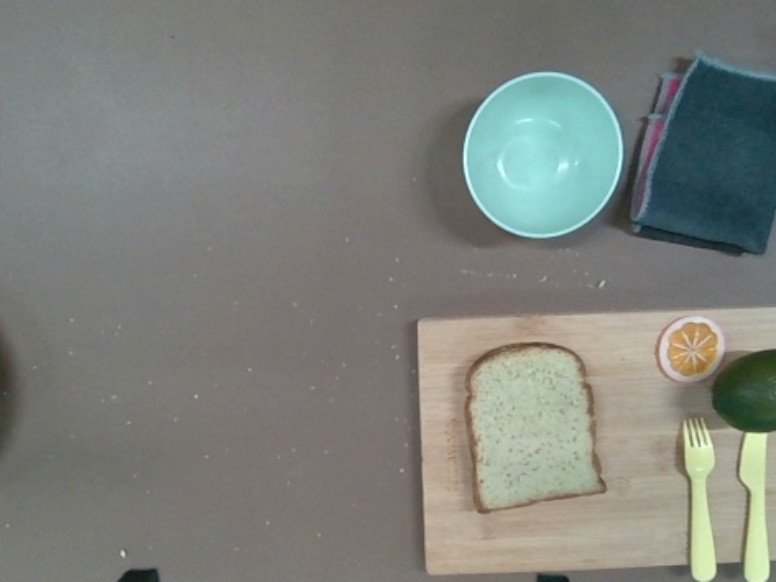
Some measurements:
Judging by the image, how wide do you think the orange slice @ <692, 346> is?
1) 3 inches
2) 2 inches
2

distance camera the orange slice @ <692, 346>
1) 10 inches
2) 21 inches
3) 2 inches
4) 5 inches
2

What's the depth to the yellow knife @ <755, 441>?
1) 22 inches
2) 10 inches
1

